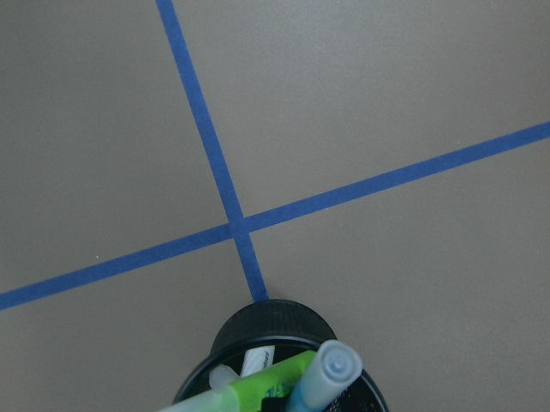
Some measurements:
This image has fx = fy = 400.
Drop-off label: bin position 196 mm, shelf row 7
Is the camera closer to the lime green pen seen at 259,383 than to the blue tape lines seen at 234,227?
yes

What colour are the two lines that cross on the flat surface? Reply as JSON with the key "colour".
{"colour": "blue"}

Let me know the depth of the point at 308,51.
about 25.7 centimeters

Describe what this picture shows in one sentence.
A round black container holding green, light blue and white items sits at the bottom of a plain grey surface marked with two crossing blue lines.

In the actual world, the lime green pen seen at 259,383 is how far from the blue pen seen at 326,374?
about 2.8 centimeters

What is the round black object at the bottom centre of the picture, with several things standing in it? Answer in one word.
Cup

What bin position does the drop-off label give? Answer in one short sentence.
The bin position is 196 mm.

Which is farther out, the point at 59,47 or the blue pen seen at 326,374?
the point at 59,47

